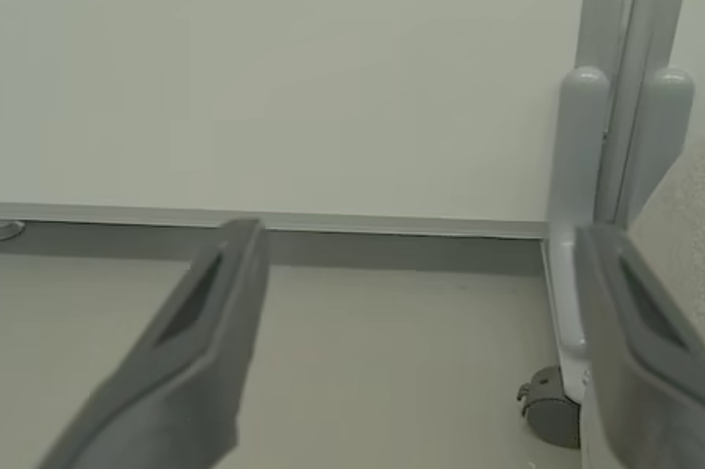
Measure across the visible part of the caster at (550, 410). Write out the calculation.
Actual size ≈ 5.9 cm
Opposite edges: (532, 379), (571, 447)
Size in the image = √((571 − 532)² + (447 − 379)²) = 78 px
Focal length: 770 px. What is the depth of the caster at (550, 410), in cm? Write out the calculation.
Distance = focal length × actual size ÷ size in the image = 770 × 5.9 ÷ 78 = 58.2 cm
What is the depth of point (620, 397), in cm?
8.8
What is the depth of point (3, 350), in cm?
69.2
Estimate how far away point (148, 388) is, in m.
0.082
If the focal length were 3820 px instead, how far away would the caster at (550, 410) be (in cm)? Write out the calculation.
Distance = focal length × actual size ÷ size in the image = 3820 × 5.9 ÷ 78 = 288.9 cm
